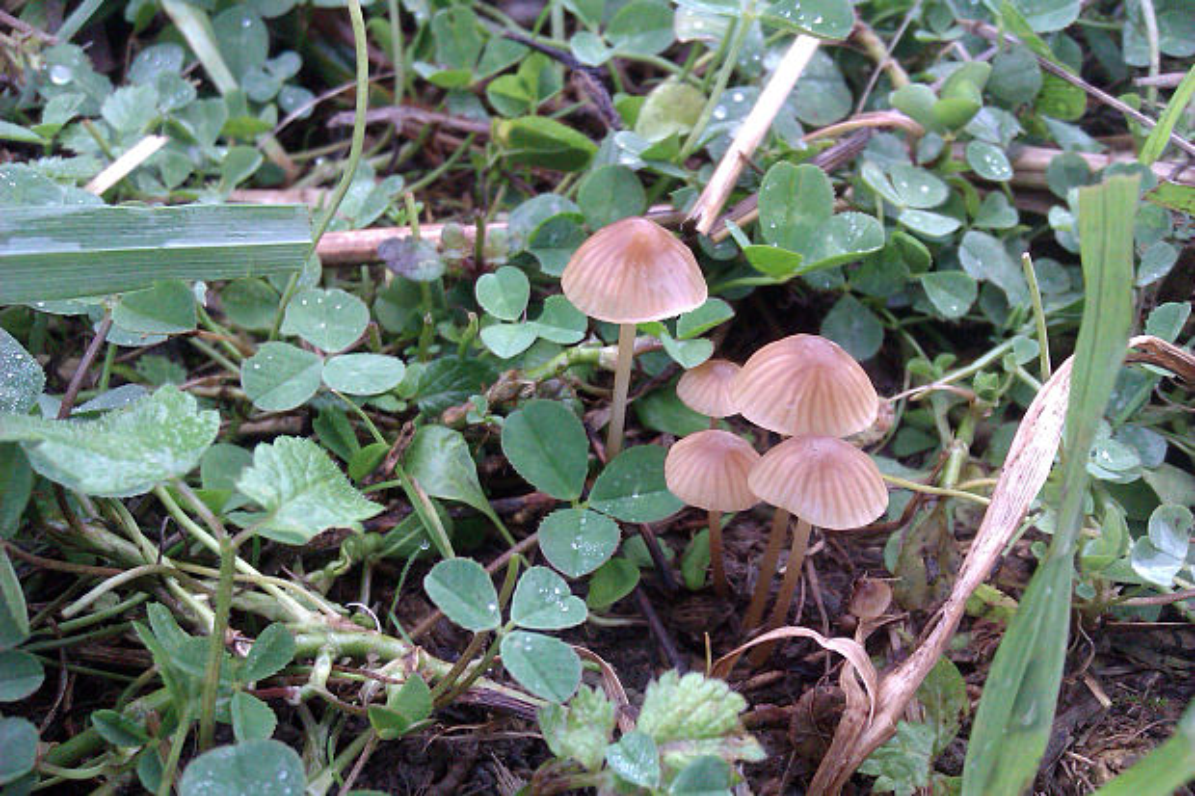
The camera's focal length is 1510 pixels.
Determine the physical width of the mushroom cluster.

34 mm

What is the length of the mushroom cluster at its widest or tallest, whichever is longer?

53 mm

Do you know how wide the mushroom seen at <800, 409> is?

23 mm

